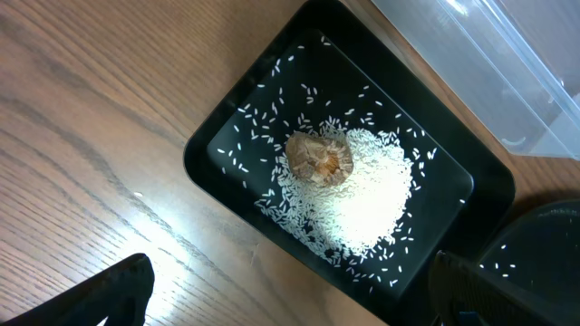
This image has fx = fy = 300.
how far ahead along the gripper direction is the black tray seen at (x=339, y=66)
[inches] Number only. 8.8
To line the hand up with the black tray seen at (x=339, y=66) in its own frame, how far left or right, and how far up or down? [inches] right: 1.8, then up: 1.2
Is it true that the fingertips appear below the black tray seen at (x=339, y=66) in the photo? yes
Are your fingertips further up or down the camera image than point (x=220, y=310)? up
